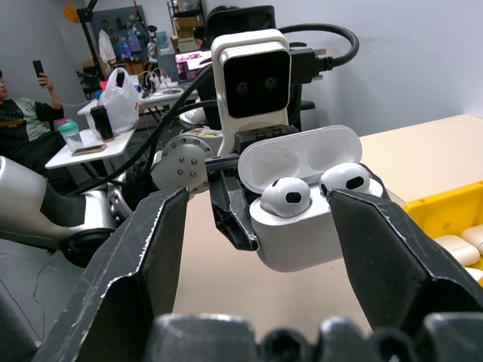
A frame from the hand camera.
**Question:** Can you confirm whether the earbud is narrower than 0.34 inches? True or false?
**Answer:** False.

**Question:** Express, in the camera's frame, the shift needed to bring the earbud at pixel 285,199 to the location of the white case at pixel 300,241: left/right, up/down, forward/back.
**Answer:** Right: 0.3 inches, down: 0.7 inches, forward: 0.2 inches.

